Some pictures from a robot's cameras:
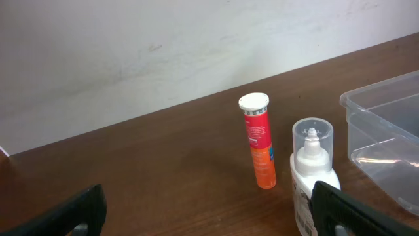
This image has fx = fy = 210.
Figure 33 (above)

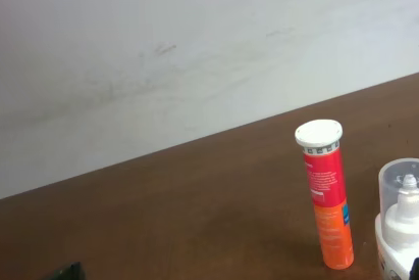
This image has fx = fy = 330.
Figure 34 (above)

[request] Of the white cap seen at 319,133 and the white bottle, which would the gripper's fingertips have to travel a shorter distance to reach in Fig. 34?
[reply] the white bottle
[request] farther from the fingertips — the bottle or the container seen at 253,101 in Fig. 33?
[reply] the container
